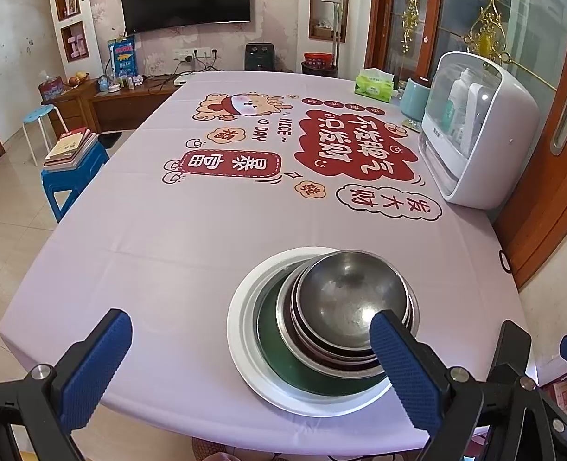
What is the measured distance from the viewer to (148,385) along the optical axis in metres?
0.282

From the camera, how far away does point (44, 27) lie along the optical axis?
1.938 m

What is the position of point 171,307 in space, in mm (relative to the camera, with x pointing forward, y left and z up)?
(358, 150, -106)

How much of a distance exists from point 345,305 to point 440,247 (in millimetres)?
295

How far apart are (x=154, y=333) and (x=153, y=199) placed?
10.81 inches

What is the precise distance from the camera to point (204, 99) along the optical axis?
0.831 metres

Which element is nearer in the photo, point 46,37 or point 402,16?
point 402,16

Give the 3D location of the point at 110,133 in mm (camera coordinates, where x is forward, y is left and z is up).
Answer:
(2111, 1529, 888)

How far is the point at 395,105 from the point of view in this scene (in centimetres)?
91.5

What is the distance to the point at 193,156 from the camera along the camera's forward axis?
60.3 centimetres

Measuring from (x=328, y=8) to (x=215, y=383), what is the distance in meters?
2.358

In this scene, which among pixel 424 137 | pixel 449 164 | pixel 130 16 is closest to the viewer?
pixel 449 164

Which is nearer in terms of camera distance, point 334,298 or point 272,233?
point 334,298

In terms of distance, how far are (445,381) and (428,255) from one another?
438 mm

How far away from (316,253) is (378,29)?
1.641 metres

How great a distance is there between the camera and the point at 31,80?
2.159 meters

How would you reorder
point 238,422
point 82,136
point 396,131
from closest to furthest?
point 238,422 < point 396,131 < point 82,136

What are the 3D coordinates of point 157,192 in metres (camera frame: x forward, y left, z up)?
(0.515, 0.243, 0.075)

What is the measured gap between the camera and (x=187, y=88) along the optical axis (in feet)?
2.980

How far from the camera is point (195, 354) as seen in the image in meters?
0.319

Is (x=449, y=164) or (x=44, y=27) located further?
(x=44, y=27)

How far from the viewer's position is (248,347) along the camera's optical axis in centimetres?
32.4

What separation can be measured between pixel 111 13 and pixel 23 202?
1.820 m
